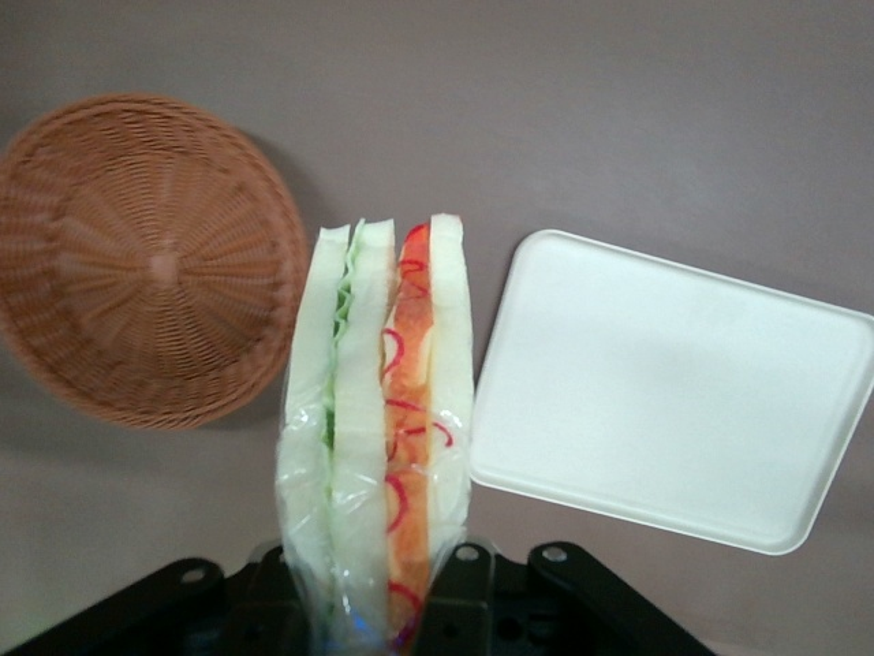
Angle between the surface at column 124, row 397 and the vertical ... 29°
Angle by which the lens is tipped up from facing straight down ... 10°
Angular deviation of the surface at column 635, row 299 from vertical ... 90°
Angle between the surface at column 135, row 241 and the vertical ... 88°
